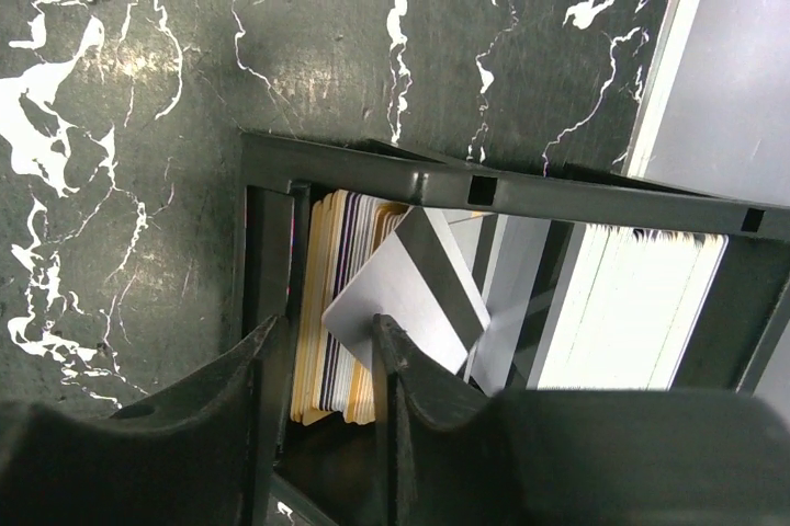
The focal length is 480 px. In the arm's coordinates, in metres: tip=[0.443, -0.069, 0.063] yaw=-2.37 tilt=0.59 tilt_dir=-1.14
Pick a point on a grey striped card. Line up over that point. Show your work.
Grey striped card: pixel (415, 290)
Going straight down, the gripper lands at: (326, 321)
Error right in the picture ≈ 0.033 m
Error up in the picture ≈ 0.004 m
Picture right, in the arm's axes = (cos(yaw), sin(yaw)) = (cos(-2.37), sin(-2.37)) = (-0.717, -0.697)
Picture up, in the arm's axes = (-sin(yaw), cos(yaw)) = (0.697, -0.717)
Move = error right × picture right + error up × picture up = 0.033 × (-0.717, -0.697) + 0.004 × (0.697, -0.717) = (-0.021, -0.026) m
New position = tip + move = (0.443, -0.069) + (-0.021, -0.026) = (0.422, -0.095) m
Length of the move = √((-0.021)² + (-0.026)²) = 0.033 m
Lined up to begin with (within 0.02 m)? 0.033 ≥ 0.02, so no
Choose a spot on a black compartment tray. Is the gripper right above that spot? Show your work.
Black compartment tray: pixel (503, 192)
Going straight down, the gripper lands at: (326, 321)
Error right in the picture ≈ 0.038 m
Error up in the picture ≈ 0.045 m
Picture right, in the arm's axes = (cos(yaw), sin(yaw)) = (cos(-2.37), sin(-2.37)) = (-0.717, -0.697)
Picture up, in the arm's axes = (-sin(yaw), cos(yaw)) = (0.697, -0.717)
Move = error right × picture right + error up × picture up = 0.038 × (-0.717, -0.697) + 0.045 × (0.697, -0.717) = (0.004, -0.059) m
New position = tip + move = (0.443, -0.069) + (0.004, -0.059) = (0.447, -0.128) m
Length of the move = √(0.004² + (-0.059)²) = 0.059 m
Lined up (within 0.02 m)? 0.059 ≥ 0.02, so no
